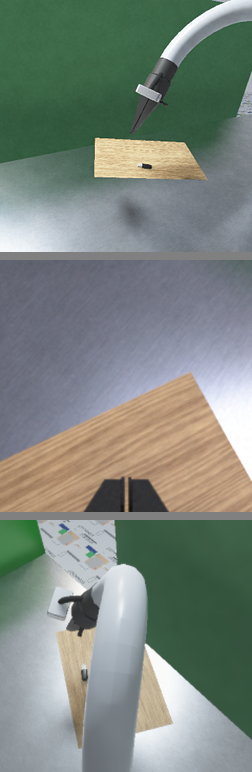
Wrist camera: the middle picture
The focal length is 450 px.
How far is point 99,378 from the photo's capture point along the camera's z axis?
26.6 cm

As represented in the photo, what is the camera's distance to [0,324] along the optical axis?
262mm

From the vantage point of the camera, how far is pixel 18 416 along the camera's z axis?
249mm

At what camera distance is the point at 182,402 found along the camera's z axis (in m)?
0.272

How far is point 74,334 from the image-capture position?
271 mm

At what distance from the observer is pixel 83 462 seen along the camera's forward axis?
0.249 metres
